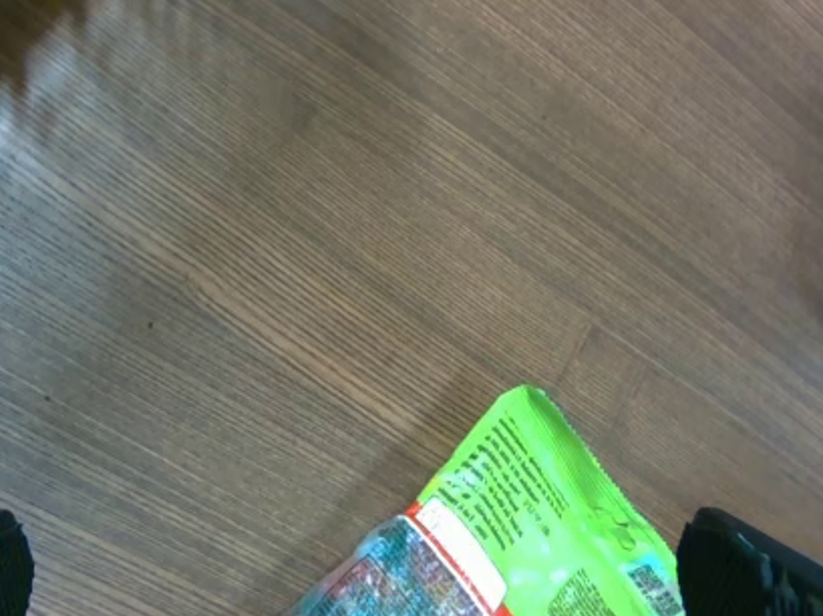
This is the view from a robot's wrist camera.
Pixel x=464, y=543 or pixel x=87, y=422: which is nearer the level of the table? Pixel x=87, y=422.
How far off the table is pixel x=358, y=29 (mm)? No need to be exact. Approx. 0mm.
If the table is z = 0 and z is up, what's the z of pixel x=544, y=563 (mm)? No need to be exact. Approx. 18mm.
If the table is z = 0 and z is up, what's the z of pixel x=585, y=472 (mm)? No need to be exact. Approx. 23mm.
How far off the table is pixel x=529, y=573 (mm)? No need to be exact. Approx. 20mm.
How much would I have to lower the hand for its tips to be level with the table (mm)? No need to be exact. Approx. 168mm.
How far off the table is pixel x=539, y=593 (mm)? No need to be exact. Approx. 19mm.
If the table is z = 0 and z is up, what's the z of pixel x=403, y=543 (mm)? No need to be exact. Approx. 20mm.
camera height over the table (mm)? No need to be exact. Approx. 263mm.
